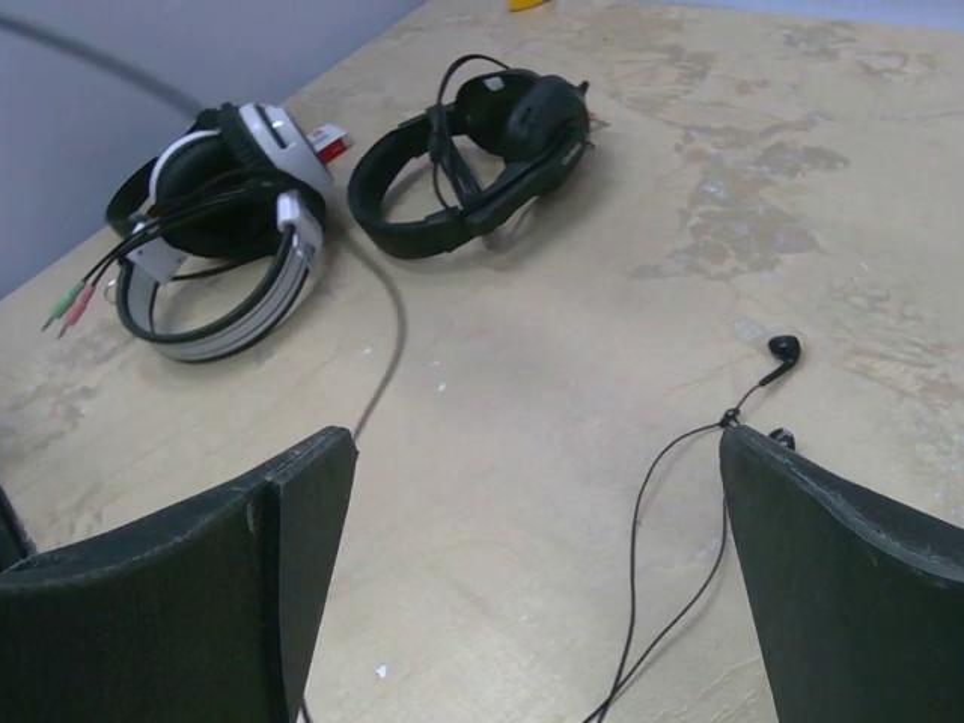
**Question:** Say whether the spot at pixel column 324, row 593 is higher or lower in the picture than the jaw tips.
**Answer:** The spot at pixel column 324, row 593 is lower in the picture.

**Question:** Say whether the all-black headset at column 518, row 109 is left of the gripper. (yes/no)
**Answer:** Yes.

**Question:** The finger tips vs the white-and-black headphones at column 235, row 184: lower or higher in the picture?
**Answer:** In the picture, the finger tips appear lower than the white-and-black headphones at column 235, row 184.

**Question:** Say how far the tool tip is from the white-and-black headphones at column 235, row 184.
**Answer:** Distance is 433 mm.

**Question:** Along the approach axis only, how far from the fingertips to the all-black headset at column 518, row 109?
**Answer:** Around 341 mm to go.

